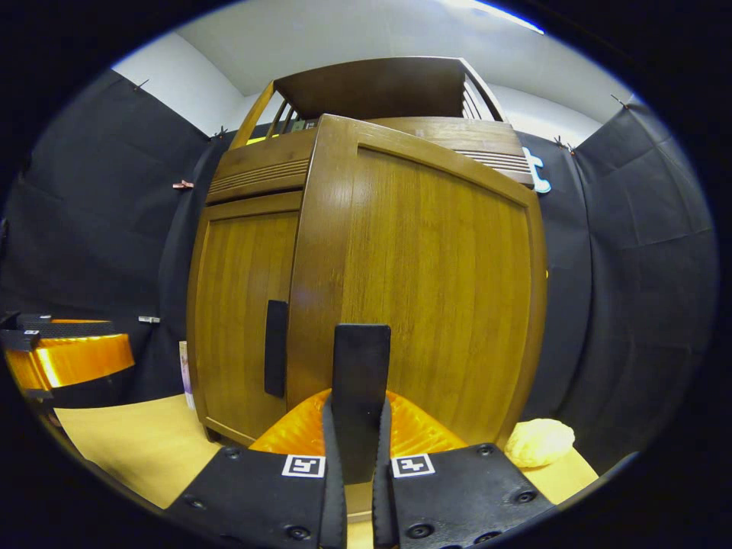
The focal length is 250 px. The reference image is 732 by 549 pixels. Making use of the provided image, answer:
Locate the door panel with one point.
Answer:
[430,281]

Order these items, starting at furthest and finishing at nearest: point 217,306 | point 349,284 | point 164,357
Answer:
1. point 164,357
2. point 217,306
3. point 349,284

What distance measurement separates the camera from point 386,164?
0.171m

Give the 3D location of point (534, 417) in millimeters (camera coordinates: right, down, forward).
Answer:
(740, 685, 686)

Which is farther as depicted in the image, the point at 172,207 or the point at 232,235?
the point at 172,207

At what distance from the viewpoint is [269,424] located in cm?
31.0

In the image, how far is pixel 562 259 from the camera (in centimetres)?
72.7

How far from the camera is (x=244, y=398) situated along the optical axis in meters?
0.325

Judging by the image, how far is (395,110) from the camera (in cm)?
63.5

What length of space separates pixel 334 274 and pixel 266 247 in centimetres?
22.6

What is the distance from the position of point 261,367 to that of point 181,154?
1192 millimetres

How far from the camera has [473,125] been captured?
286 mm

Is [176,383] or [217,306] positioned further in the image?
[176,383]

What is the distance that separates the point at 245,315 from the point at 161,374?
0.926m

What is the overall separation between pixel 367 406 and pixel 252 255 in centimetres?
31.0

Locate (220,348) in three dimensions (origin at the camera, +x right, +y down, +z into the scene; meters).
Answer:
(-0.242, 0.141, 0.339)

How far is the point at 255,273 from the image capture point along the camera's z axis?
33.8 centimetres

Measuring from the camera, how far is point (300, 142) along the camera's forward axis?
0.354 m
